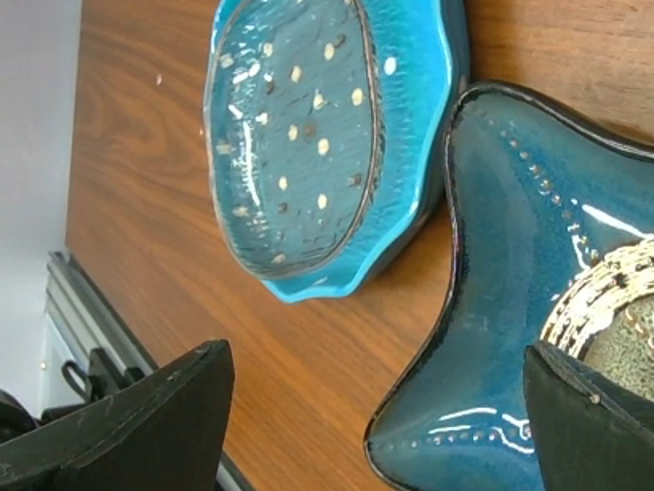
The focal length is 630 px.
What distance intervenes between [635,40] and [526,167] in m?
0.051

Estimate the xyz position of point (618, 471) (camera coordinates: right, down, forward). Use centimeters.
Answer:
(4.2, 3.2, 8.5)

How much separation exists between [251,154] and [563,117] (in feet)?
0.715

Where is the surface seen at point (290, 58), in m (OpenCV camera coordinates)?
(-0.018, -0.096, 0.330)

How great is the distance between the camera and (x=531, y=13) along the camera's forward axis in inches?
8.80

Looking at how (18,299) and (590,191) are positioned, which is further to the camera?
(18,299)

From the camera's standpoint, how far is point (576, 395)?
104 mm

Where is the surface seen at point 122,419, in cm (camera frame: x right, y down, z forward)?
(-3.1, 2.6, 9.6)

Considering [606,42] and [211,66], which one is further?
[211,66]

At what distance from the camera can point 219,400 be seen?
139 mm

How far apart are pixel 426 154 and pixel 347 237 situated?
0.051 m

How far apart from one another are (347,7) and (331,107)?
0.045 meters

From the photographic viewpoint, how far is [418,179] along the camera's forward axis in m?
0.237

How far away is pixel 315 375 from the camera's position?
338 millimetres

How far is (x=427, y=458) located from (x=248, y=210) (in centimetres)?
18.3

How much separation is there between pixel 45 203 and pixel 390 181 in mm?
587

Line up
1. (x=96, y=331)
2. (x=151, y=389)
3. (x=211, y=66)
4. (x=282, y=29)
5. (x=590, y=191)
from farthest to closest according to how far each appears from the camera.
(x=96, y=331) → (x=211, y=66) → (x=282, y=29) → (x=590, y=191) → (x=151, y=389)

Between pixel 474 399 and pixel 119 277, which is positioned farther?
pixel 119 277

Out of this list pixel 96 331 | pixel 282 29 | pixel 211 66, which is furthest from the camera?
pixel 96 331

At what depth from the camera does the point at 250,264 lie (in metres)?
0.335

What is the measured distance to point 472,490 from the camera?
21.1 centimetres

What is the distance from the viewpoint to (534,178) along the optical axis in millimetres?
200

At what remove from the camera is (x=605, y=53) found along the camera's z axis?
0.200m
